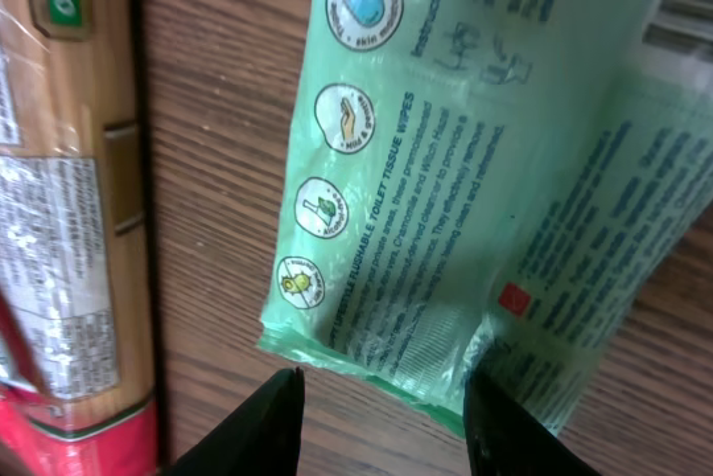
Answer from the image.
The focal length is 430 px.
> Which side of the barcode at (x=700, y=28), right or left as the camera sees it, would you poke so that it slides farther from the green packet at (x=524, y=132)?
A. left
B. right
A.
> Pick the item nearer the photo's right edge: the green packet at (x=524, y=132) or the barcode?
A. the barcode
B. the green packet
A.
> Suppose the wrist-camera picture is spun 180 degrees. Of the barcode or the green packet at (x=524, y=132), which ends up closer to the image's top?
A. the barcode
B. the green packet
B.
